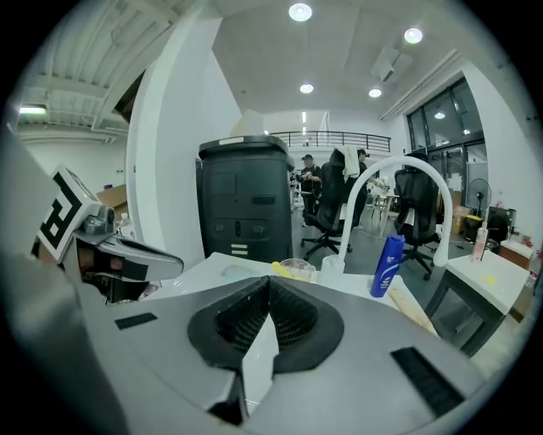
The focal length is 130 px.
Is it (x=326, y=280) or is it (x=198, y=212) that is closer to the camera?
(x=326, y=280)

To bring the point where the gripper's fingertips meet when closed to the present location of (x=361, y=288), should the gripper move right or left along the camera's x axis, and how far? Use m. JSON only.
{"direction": "right", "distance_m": 0.277}

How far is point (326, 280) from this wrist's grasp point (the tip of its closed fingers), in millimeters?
267

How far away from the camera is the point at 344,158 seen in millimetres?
984

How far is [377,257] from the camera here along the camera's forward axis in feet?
4.196

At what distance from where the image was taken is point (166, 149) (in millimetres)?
428

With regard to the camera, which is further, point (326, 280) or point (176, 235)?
point (176, 235)

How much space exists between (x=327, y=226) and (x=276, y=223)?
0.747 m

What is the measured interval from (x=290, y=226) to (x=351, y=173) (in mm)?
699

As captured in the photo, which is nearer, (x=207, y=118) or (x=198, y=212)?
(x=198, y=212)

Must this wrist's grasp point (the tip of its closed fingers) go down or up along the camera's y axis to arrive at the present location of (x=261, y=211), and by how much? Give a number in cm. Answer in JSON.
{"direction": "up", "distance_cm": 6.9}

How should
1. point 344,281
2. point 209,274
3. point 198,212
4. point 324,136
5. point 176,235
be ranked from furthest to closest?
point 324,136
point 198,212
point 176,235
point 209,274
point 344,281

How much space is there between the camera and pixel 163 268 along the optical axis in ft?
0.396

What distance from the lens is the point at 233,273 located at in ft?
1.304

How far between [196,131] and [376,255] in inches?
84.85

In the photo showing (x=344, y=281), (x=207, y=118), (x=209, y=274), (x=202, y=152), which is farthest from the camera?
(x=207, y=118)

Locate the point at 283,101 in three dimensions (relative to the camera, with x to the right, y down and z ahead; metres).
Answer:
(0.493, -4.832, 4.447)

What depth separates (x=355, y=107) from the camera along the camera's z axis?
4119mm

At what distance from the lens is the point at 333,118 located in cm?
477.2

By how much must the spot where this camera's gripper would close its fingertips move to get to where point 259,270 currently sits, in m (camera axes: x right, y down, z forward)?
(-0.037, 0.138, 0.304)

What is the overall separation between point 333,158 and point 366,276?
103.6cm

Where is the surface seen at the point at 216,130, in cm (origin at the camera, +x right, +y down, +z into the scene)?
(-104.3, -157.2, 204.8)

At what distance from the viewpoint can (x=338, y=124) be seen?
4805 millimetres

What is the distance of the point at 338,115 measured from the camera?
4.675 meters

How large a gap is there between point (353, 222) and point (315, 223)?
0.407 m

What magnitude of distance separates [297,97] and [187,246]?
20.884 feet

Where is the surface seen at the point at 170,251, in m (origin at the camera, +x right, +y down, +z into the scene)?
(-0.460, 0.172, 0.481)
